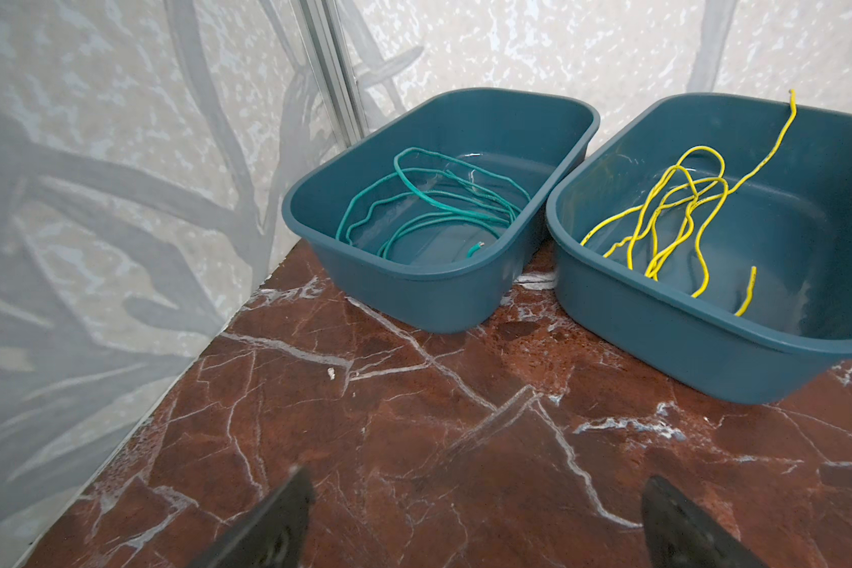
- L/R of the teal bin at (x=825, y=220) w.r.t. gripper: Right.
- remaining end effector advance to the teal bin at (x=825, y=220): 20 cm.
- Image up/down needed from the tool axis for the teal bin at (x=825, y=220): Up.
